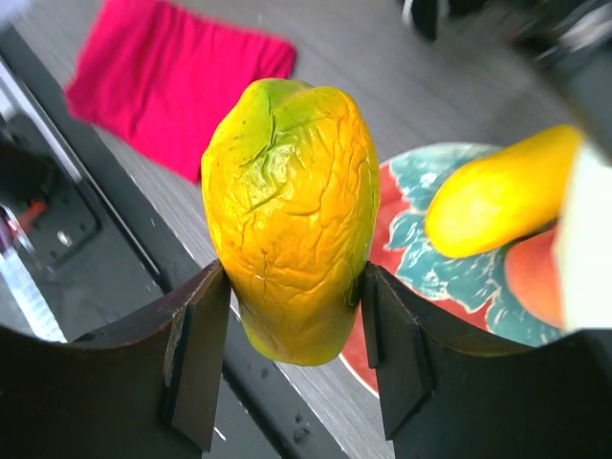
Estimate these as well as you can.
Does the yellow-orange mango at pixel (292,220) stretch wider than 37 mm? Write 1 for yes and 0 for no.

1

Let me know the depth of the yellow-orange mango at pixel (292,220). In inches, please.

4.3 in

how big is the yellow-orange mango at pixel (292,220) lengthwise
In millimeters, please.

102 mm

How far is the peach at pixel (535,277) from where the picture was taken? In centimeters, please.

23.0 cm

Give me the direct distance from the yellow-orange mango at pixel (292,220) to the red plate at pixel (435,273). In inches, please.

8.7 in

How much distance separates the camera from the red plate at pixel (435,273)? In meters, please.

0.298 m

